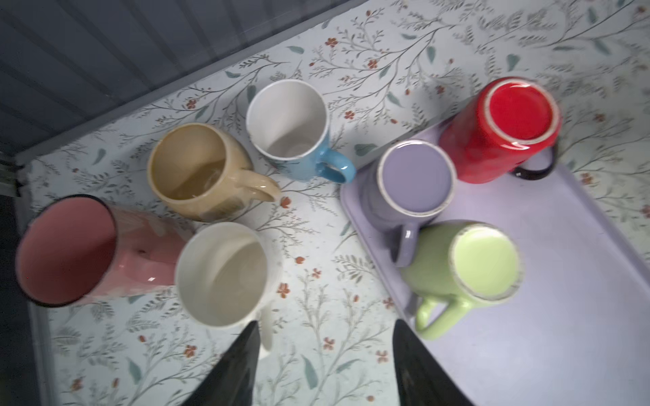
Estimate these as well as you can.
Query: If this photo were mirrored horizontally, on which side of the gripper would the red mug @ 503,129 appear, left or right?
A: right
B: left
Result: B: left
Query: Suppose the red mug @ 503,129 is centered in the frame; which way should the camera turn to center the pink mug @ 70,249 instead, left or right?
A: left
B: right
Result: A: left
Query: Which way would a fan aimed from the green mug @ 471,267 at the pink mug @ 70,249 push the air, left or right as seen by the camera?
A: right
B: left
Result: B: left
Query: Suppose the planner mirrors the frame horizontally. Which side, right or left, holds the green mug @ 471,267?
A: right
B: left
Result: B: left
